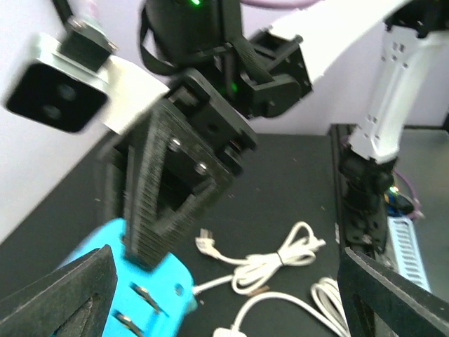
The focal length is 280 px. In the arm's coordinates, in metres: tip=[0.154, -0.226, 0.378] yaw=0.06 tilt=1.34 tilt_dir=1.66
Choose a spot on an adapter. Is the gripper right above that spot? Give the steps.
Adapter: at (137, 284)
Going straight down, the gripper lands: below the picture
Gap right in the picture ≈ -0.041 m
Gap up in the picture ≈ 0.004 m
Picture right, in the arm's axes = (cos(yaw), sin(yaw)) = (cos(0.06), sin(0.06)) = (0.998, 0.060)
Picture up, in the arm's axes = (-sin(yaw), cos(yaw)) = (-0.060, 0.998)
Move = gap right * picture right + gap up * picture up = -0.041 * (0.998, 0.060) + 0.004 * (-0.060, 0.998) = (-0.041, 0.002) m
Target = tip + move = (0.154, -0.226) + (-0.041, 0.002) = (0.113, -0.224) m
Length of the move = sqrt((-0.041)^2 + 0.002^2) = 0.041 m
Lined up (within 0.02 m)? 0.041 >= 0.02, so no
